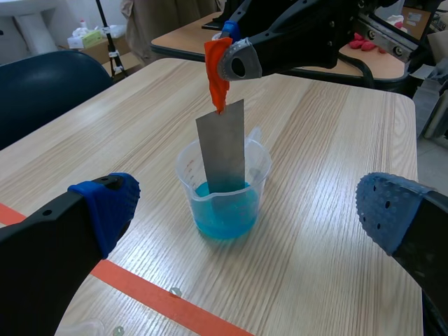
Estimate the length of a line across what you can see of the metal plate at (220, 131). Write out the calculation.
Actual size: about 3.8 cm
Edges: (201, 147), (244, 145)
Apparent size = sqrt((244 - 201)^2 + (147 - 145)^2) = 43 px
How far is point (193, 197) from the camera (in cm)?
25.9
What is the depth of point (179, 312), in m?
0.248
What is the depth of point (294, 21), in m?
0.168
